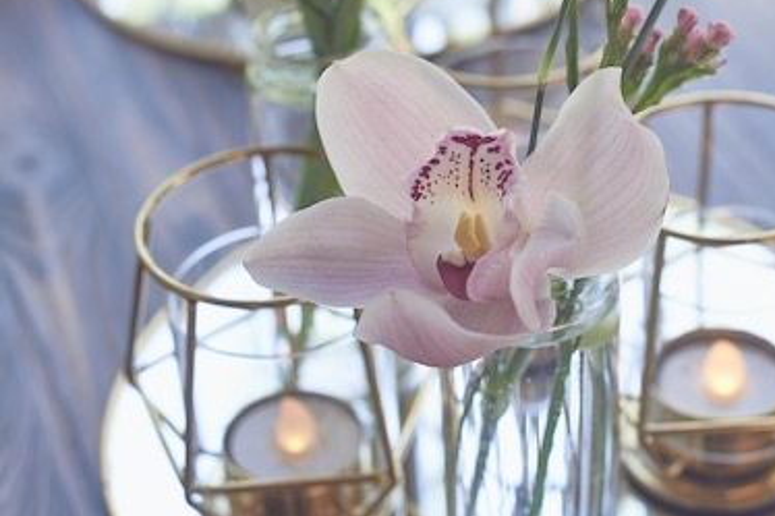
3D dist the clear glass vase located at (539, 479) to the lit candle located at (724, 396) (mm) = 94
